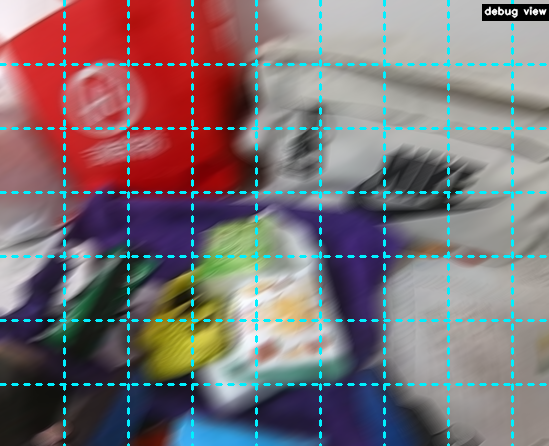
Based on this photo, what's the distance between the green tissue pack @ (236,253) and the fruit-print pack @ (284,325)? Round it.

roughly 0.06 metres

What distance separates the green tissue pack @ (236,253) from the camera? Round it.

roughly 0.23 metres

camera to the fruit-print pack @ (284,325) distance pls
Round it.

roughly 0.19 metres

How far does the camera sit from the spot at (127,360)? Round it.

roughly 0.24 metres

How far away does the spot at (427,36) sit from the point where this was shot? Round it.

roughly 0.33 metres

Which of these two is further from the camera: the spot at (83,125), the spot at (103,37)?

the spot at (83,125)

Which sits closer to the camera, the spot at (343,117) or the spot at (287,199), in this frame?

the spot at (343,117)

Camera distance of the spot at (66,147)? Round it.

roughly 0.35 metres

